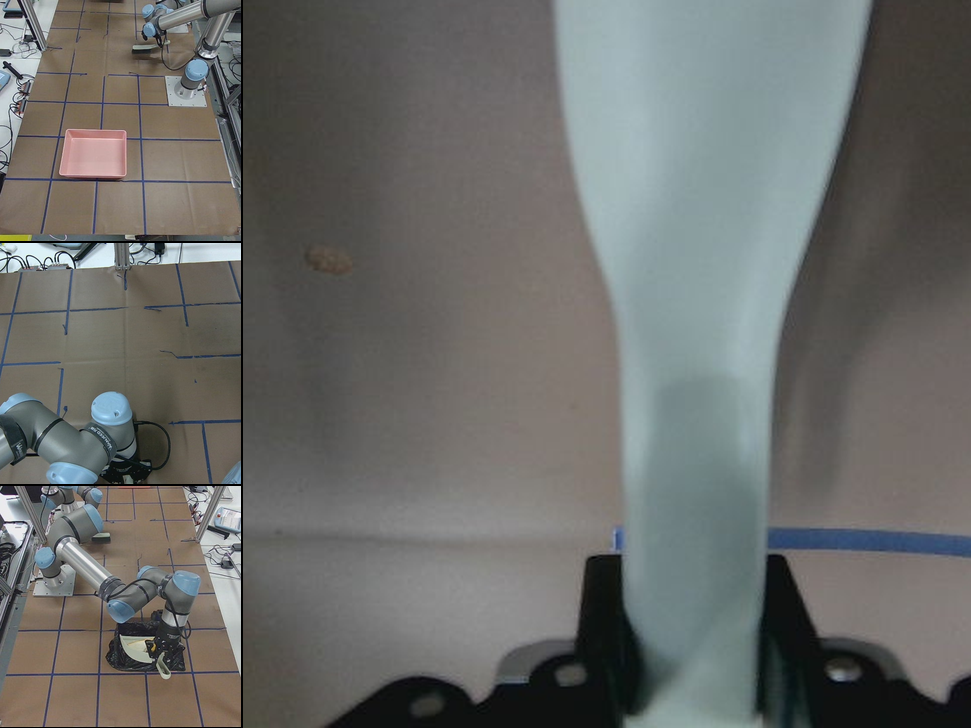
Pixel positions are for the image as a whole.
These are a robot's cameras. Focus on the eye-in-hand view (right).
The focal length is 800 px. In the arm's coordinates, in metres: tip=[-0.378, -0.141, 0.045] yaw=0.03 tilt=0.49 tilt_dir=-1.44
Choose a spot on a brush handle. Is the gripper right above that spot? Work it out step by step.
Brush handle: pixel (708, 243)
Where the gripper would land: (669, 404)
Error right in the image ≈ 0.001 m
Error up in the image ≈ 0.076 m
Image right, in the arm's axes = (cos(yaw), sin(yaw)) = (cos(0.03), sin(0.03)) = (1.000, 0.030)
Image up, in the arm's axes = (-sin(yaw), cos(yaw)) = (-0.030, 1.000)
Move = error right * image right + error up * image up = 0.001 * (1.000, 0.030) + 0.076 * (-0.030, 1.000) = (-0.001, 0.076) m
New position = tip + move = (-0.378, -0.141) + (-0.001, 0.076) = (-0.379, -0.065) m
Distance to move = sqrt((-0.001)^2 + 0.076^2) = 0.076 m
Lined up (within 0.02 m)? 0.076 >= 0.02, so no
